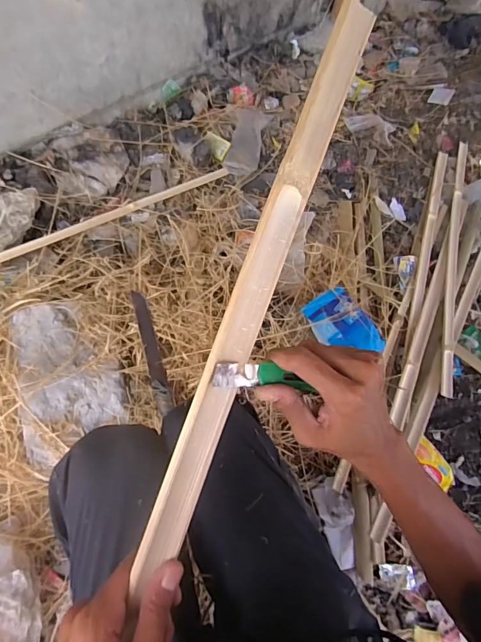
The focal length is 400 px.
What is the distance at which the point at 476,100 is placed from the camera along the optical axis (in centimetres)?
131.5

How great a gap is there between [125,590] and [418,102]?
155.8 cm

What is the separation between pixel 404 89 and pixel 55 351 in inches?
55.52

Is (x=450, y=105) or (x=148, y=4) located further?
(x=450, y=105)

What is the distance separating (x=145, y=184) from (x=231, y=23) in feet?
2.001

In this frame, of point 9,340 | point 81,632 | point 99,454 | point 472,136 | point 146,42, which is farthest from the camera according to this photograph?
point 472,136

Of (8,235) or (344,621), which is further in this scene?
(8,235)

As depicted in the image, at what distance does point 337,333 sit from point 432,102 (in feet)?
3.275

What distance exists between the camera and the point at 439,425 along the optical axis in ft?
3.016

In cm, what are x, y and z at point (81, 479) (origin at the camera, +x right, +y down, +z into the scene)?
(-17.2, 17.0, 44.6)

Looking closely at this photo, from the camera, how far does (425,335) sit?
0.956 m

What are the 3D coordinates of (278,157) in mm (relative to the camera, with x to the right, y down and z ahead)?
(120, -514, 1228)

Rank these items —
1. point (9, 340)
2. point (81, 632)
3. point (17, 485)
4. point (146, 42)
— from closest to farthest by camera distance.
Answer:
1. point (81, 632)
2. point (17, 485)
3. point (9, 340)
4. point (146, 42)

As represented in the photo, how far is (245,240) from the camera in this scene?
1.050 meters

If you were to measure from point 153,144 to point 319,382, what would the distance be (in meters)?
1.101

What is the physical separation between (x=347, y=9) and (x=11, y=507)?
88.7 centimetres

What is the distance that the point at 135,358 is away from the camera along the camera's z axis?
0.842m

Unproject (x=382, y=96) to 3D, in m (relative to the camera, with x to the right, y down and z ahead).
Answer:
(0.496, -0.789, 1.355)

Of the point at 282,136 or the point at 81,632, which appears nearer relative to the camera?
the point at 81,632

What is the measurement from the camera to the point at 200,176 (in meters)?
1.165

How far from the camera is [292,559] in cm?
46.2

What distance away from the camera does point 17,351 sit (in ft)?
2.697

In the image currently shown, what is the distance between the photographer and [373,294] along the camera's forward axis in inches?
39.38
